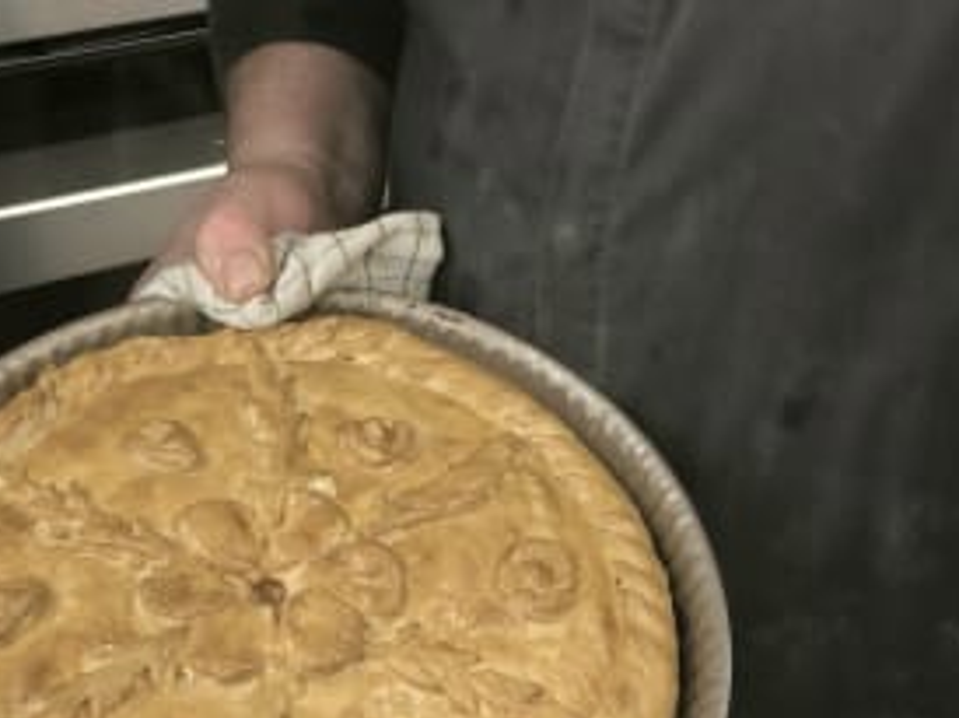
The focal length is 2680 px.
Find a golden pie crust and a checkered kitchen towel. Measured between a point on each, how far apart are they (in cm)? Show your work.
Golden pie crust: at (267, 674), depth ≈ 90.3 cm
Checkered kitchen towel: at (320, 271), depth ≈ 96.3 cm
Difference in the image plane ≈ 14.4 cm
Depth difference = 96.3 - 90.3 = 6.0 cm
Straight-line distance = sqrt(difference in the image plane^2 + depth difference^2) = sqrt(14.4^2 + 6.0^2) = 15.6 cm
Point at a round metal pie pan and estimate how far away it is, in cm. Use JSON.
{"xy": [180, 320], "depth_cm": 98.1}
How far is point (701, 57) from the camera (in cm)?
91.0
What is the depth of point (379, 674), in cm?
90.3
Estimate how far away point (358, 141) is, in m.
1.10
